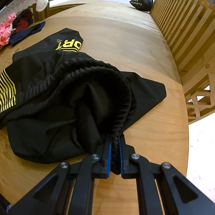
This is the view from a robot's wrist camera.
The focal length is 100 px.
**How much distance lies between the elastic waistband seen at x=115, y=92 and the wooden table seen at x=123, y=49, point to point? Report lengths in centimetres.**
17.4 cm

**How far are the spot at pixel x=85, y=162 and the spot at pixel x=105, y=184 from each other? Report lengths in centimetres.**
7.7 cm

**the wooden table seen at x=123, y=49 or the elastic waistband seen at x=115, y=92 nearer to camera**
the elastic waistband

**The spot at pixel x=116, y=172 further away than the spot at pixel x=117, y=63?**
no

